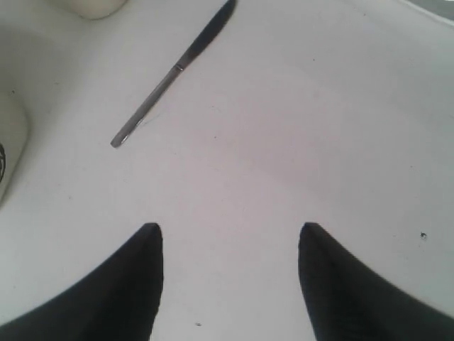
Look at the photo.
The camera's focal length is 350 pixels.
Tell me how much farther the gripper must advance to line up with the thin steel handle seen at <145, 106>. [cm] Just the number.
27.5
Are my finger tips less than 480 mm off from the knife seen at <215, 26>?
Yes.
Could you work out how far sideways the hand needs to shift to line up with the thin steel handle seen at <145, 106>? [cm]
8.9 left
